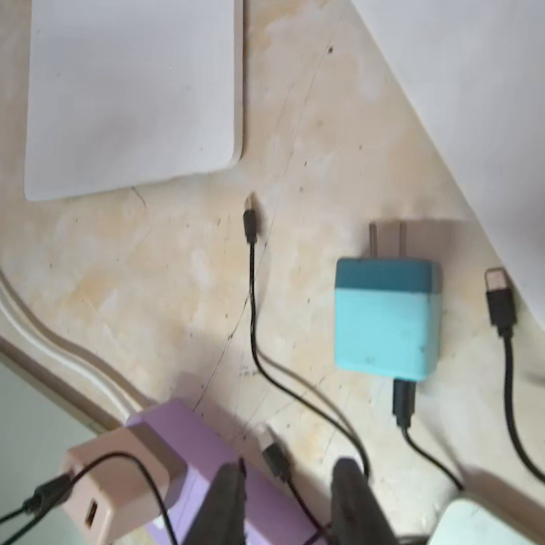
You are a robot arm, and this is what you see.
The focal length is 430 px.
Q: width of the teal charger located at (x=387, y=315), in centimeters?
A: around 4.3cm
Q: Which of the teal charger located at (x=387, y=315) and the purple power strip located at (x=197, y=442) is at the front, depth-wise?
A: the teal charger
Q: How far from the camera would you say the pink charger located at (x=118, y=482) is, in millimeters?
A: around 191mm
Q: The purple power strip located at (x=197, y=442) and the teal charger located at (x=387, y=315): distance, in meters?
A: around 0.128m
